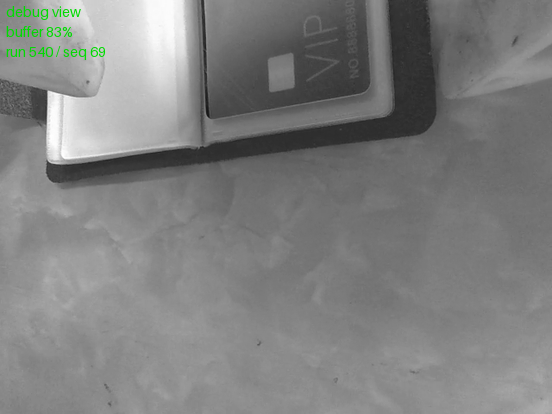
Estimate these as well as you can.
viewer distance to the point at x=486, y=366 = 0.095 m
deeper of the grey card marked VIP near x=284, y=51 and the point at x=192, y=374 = The point at x=192, y=374
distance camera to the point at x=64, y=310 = 0.155 m
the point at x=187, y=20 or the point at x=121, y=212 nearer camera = The point at x=187, y=20
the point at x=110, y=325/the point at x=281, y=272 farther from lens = The point at x=110, y=325
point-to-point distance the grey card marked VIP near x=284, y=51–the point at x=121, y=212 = 0.092 m
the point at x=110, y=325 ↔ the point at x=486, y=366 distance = 0.140 m
